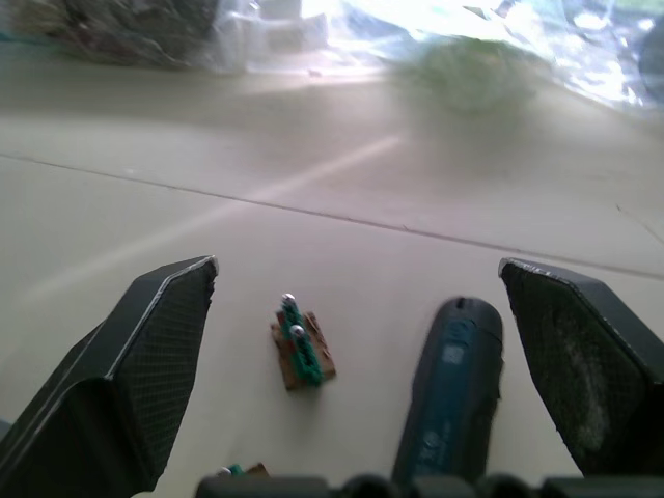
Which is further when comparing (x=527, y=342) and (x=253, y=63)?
(x=253, y=63)

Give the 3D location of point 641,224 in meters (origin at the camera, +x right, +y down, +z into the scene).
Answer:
(0.183, -0.013, 0.238)

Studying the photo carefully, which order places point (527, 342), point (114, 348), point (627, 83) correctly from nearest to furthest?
point (114, 348) < point (527, 342) < point (627, 83)

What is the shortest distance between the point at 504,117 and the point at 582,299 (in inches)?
11.23

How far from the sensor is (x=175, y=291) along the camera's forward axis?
7.8 cm

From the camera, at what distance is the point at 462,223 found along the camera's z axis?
25.4cm

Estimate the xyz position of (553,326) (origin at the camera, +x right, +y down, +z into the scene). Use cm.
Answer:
(4.3, 1.6, 7.8)

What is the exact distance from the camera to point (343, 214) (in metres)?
0.27

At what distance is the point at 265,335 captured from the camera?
21.4 centimetres

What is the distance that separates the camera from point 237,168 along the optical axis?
32.0cm

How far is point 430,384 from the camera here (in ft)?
0.54

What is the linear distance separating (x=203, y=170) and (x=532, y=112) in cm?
26.4

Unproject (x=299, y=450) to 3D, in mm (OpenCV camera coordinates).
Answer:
(-15, 90, 177)

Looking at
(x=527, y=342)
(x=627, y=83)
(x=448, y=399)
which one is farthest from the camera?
(x=627, y=83)

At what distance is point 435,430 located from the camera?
0.15 metres

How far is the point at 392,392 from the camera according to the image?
190 millimetres

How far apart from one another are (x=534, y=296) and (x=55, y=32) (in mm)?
533

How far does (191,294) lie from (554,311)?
7.4cm

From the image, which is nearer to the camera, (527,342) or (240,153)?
(527,342)

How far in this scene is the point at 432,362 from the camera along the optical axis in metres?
0.17

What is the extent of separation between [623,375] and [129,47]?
499mm

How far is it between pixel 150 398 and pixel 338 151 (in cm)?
27.3

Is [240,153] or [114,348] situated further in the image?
[240,153]
